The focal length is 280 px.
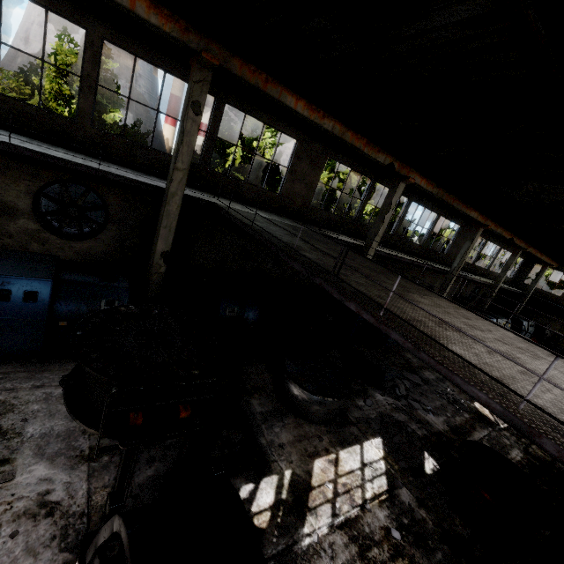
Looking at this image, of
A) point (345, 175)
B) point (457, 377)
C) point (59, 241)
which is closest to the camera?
point (457, 377)

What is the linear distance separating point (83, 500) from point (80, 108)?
1066cm

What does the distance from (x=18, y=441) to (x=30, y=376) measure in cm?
158

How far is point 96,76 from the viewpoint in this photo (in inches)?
351

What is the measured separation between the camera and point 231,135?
18.2 metres

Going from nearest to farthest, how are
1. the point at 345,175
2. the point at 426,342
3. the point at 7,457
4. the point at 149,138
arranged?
the point at 426,342 → the point at 7,457 → the point at 345,175 → the point at 149,138

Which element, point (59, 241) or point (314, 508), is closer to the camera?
point (314, 508)

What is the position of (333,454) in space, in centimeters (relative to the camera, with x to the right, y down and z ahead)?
(123, 412, 675)

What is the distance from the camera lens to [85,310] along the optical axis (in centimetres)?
654

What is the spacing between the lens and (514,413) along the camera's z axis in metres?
2.86

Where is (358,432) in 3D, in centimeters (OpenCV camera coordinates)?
(209, 412, 773)

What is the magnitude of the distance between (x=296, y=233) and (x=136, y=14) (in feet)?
22.6

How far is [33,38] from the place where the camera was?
170 feet

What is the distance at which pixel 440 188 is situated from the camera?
601 inches

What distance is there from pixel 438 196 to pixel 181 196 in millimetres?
13611

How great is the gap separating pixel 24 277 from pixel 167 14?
7025 millimetres

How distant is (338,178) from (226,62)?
20.6 metres

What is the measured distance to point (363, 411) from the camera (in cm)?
862

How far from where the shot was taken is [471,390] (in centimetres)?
327

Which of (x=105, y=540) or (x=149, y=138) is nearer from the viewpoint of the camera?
(x=105, y=540)

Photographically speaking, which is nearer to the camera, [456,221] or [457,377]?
[457,377]

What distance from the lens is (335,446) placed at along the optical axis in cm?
699

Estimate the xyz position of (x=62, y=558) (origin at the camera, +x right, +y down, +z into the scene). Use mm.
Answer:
(-2858, 3592, 3666)
